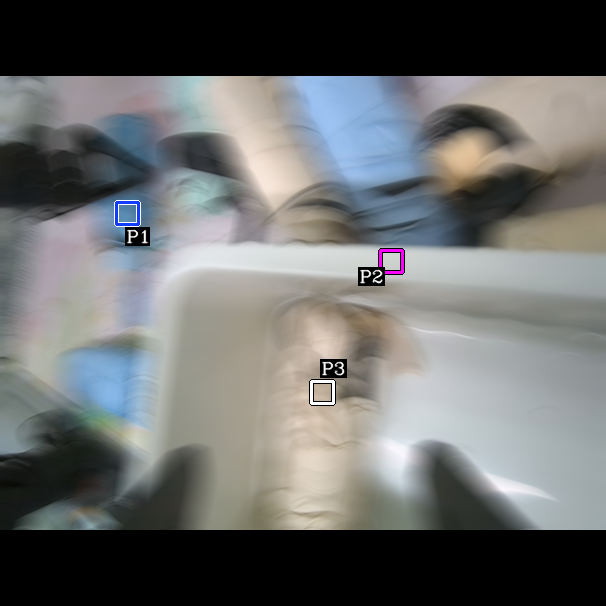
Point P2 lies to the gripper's right.
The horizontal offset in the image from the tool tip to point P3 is 1.0 cm right.
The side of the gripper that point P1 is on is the left.
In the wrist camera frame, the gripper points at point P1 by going up.
